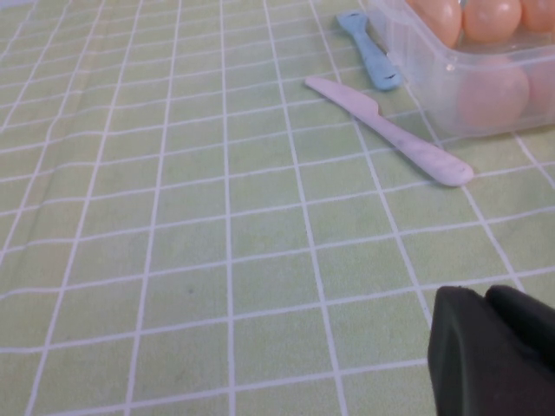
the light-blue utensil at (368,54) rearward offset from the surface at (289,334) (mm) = 190
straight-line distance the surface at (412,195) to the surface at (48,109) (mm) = 350
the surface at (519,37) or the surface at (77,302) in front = surface at (77,302)
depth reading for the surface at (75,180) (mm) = 388
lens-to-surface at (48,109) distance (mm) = 490
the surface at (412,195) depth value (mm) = 319
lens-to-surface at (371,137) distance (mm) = 369
